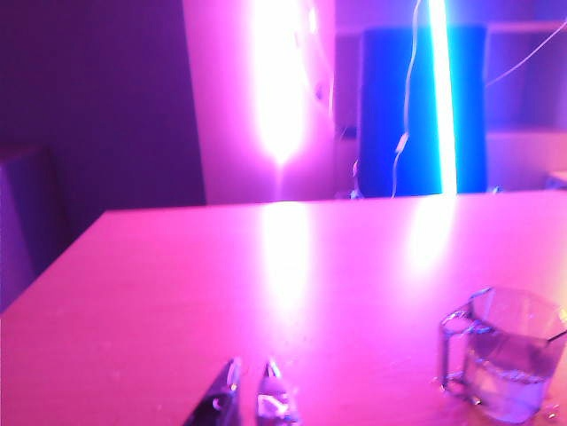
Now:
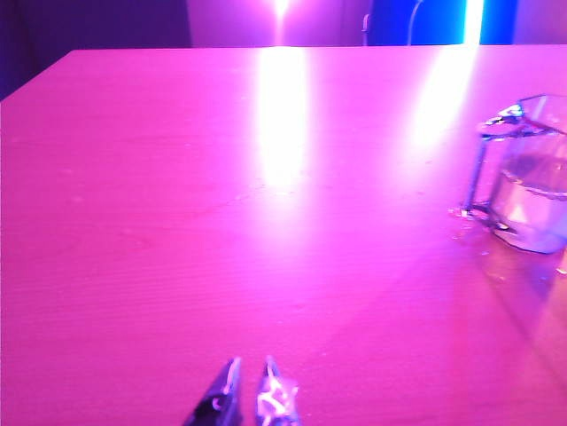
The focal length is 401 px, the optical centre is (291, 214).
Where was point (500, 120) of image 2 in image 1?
[459, 314]
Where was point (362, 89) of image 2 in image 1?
[354, 247]
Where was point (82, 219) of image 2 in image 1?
[119, 398]
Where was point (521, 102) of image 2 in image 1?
[473, 298]
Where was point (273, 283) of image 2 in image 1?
out of view
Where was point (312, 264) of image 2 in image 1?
out of view
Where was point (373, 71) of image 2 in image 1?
[363, 228]
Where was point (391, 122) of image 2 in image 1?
[380, 282]
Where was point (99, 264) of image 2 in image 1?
out of view
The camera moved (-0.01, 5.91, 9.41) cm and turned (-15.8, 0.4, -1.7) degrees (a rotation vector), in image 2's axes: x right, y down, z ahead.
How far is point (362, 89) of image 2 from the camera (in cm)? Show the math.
Match in image 1: (354, 247)
Lens distortion: small
Without the rotation = (354, 247) rotated by (15.8, -0.4, 1.7) degrees = (353, 137)
Disparity in y = 137 − 89 = 48 px
Pixels from centre = 137 − 214 = -77 px
Depth = (focal length × move down − pixels from centre × move ahead) ÷ disparity = (401 × 5.91 − (-77) × 9.41) ÷ 48 = (2369.91 − (-724.57)) ÷ 48 = 3094.48 ÷ 48 = 64.5 cm
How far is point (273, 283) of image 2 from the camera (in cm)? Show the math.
Match in image 1: out of view, so can't triangulate
Depth by eye ≈ 29.5 cm
